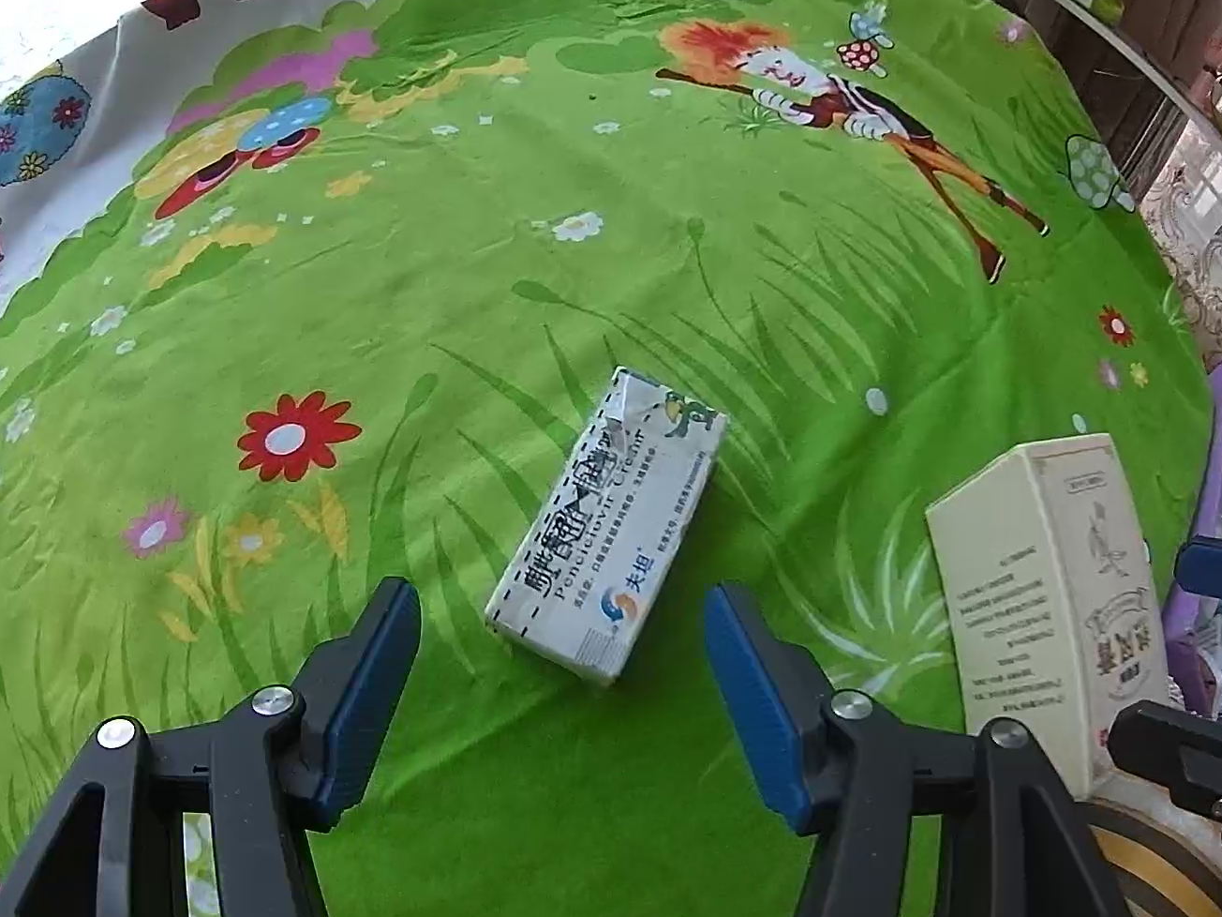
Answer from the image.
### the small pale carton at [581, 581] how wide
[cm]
3.2

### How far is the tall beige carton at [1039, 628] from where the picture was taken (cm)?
10.3

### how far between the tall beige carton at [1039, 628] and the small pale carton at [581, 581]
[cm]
12.0

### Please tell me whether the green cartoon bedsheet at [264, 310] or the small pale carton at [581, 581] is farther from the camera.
green cartoon bedsheet

